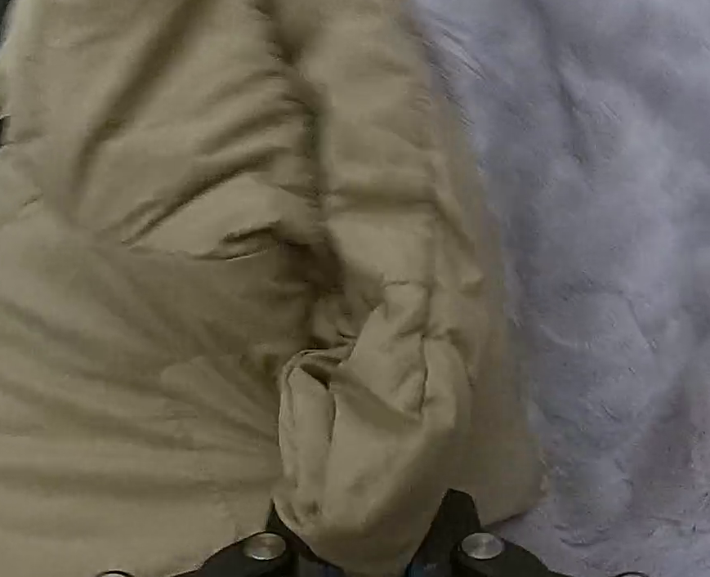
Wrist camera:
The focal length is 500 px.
Find the distance between point [672, 504] and point [91, 96]. Report lengths in centimeters.

21.3

Would point [672, 504] be more than 6 centimetres from the camera in this shot?

yes

Estimate how far from the lens point [198, 34] is. Report lengths in centimeters.

12.7

What distance separates point [642, 68] from the camera in centimeters?

14.4

How far back from the lens is point [227, 219] in centimeters?

11.2

Does point [328, 34] lie beyond 9 centimetres of the camera?

yes

Could you estimate how far point [91, 96] is from the camera in centimeters?

12.8

